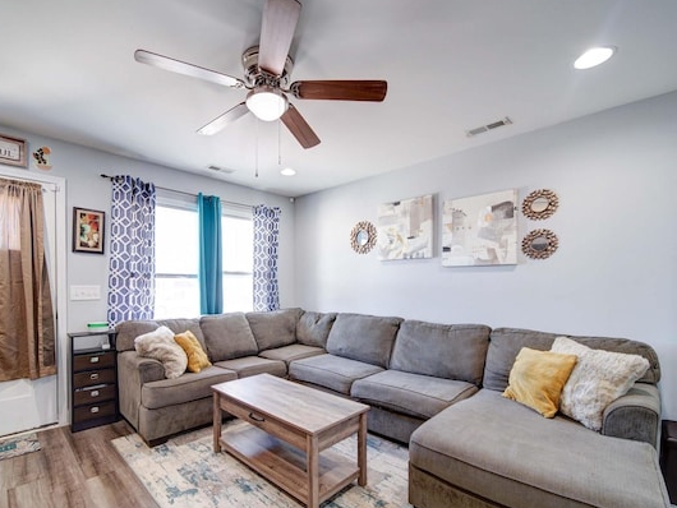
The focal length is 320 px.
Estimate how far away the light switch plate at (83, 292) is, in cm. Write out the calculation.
Opposite edges: (69, 292), (101, 292)
True size ≈ 30.9 cm
Apparent size = 101 - 69 = 32 px
Distance from the camera = focal length × true size / apparent size = 320 × 30.9 / 32 = 309.0 cm
